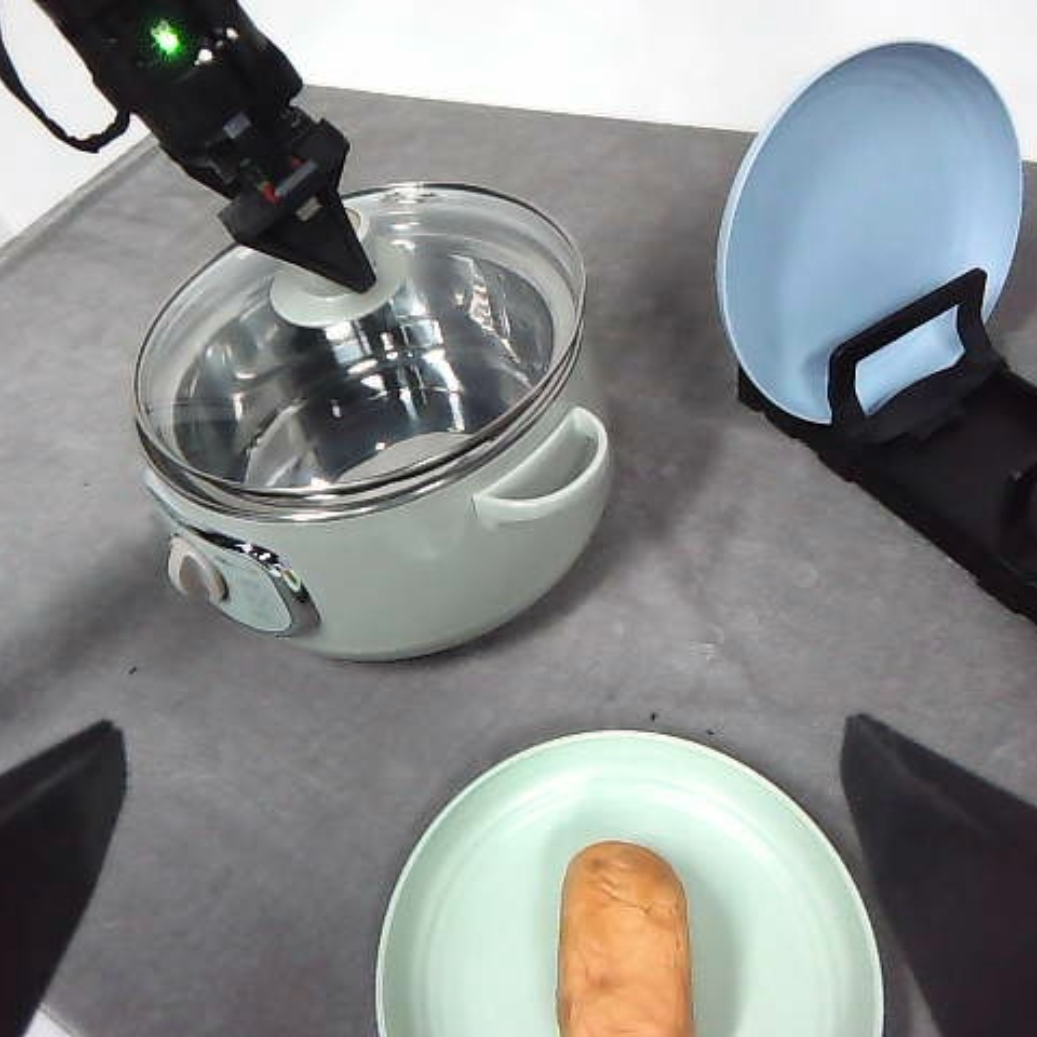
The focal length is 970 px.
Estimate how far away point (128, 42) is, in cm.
37.6
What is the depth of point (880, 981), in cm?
37.6
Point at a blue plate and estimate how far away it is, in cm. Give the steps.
Pixel: (880, 189)
Edge pixels: (722, 317), (1010, 122)
Size in pixels = √((1010 − 722)² + (317 − 122)²) = 348 px
True size ≈ 19.5 cm
Distance from the camera = focal length × true size ÷ size in pixels = 970 × 19.5 ÷ 348 = 54.4 cm
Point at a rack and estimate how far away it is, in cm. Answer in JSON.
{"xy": [951, 459], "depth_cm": 54.4}
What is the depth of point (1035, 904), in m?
0.081
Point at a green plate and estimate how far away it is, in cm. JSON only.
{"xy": [783, 945], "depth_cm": 40.0}
